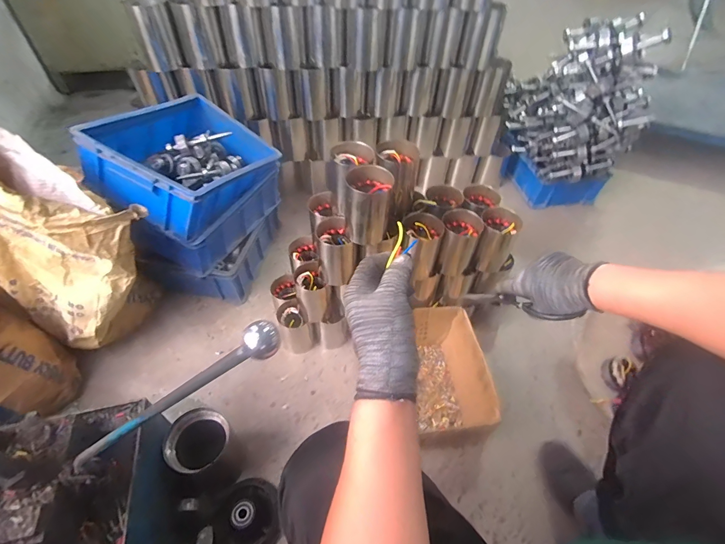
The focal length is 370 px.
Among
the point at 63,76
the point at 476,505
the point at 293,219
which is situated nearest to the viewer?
the point at 476,505

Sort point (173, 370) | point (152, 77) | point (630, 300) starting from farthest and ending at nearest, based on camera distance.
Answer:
point (152, 77), point (173, 370), point (630, 300)

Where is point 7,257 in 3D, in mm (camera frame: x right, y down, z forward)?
(-752, -32, 778)

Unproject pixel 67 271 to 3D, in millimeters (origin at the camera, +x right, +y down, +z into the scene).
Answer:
(-630, -1, 783)

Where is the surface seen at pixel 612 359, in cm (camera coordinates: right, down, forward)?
(66.0, 23.1, 97.1)

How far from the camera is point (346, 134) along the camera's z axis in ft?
4.43

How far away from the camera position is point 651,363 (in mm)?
494

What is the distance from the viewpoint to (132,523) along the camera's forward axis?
0.56m

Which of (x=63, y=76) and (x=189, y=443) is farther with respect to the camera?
(x=63, y=76)

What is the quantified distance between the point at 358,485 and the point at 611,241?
5.576ft

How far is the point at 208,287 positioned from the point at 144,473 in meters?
0.56

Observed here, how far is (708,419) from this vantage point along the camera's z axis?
460 mm

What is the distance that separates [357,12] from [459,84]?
0.42 metres

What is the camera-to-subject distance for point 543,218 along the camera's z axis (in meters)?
1.54

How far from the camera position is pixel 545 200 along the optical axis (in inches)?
59.14

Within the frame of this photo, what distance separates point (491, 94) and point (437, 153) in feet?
0.92

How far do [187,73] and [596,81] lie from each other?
126.8cm

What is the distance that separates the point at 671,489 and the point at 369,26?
1262mm

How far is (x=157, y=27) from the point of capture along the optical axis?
1062 millimetres

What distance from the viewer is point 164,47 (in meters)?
1.10

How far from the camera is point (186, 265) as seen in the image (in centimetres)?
100.8

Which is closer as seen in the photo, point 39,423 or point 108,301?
point 39,423

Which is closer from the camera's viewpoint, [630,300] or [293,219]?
[630,300]
